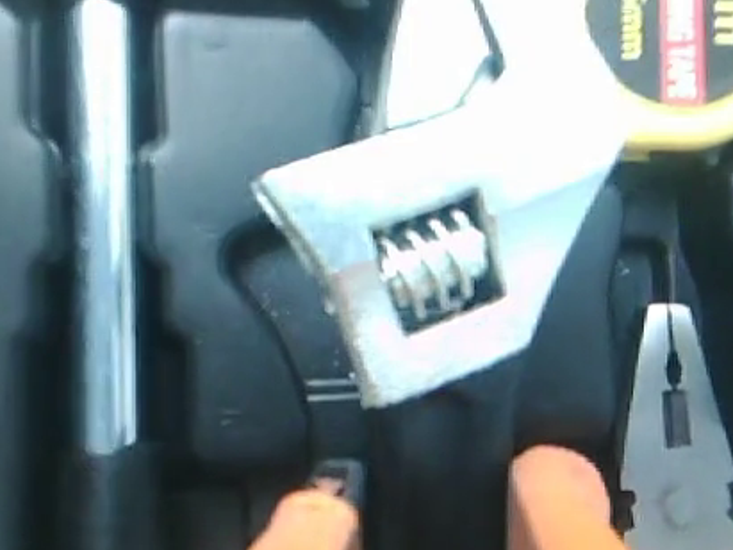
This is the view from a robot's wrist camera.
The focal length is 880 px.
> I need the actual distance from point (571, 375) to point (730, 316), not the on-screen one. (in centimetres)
3.5 cm
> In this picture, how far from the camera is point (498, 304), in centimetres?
11.0 cm
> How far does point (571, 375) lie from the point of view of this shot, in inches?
6.2 in
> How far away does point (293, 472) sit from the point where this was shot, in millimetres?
150 mm
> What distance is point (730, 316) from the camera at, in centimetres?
16.5 cm
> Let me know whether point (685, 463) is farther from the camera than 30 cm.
No
